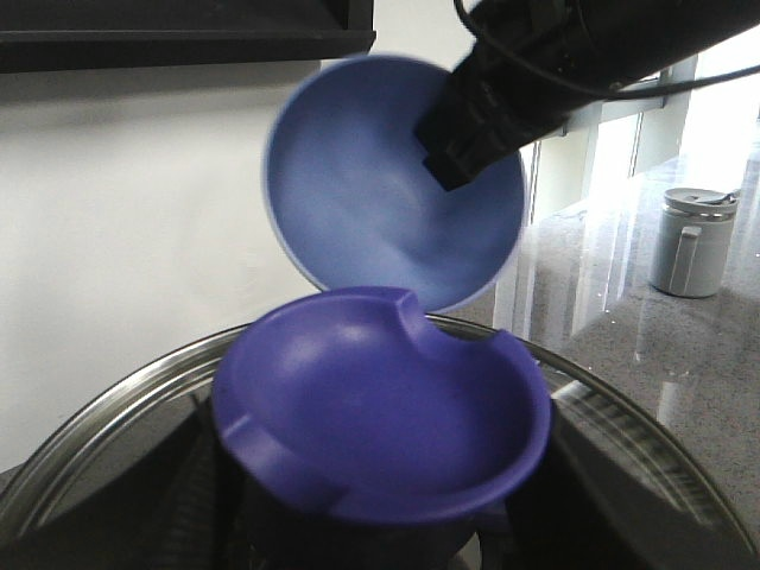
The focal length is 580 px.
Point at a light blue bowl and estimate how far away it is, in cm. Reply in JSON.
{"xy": [367, 201], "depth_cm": 35.6}
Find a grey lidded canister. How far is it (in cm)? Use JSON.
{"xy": [691, 240], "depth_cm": 70.5}
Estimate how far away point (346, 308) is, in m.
0.123
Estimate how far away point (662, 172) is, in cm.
131.5
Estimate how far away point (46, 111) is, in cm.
40.9
